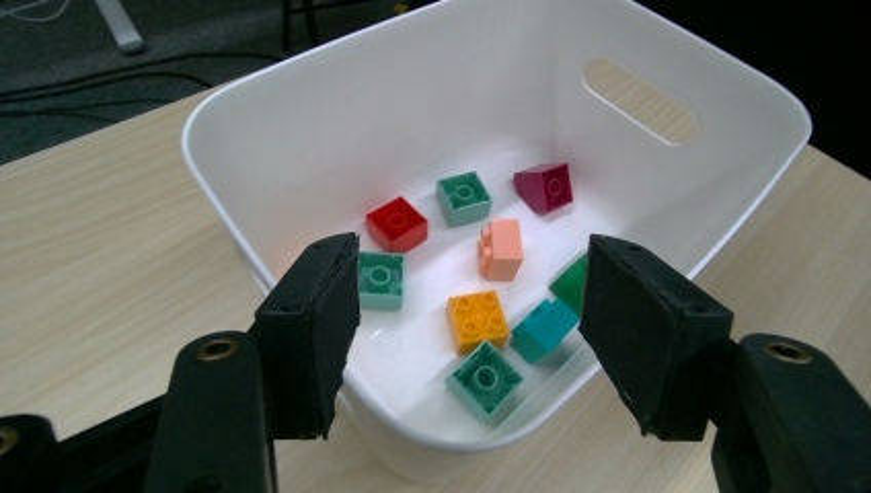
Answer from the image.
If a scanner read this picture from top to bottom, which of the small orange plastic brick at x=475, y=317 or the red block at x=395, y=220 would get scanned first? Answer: the red block
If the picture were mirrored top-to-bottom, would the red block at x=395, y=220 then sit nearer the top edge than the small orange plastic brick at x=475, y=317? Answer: no
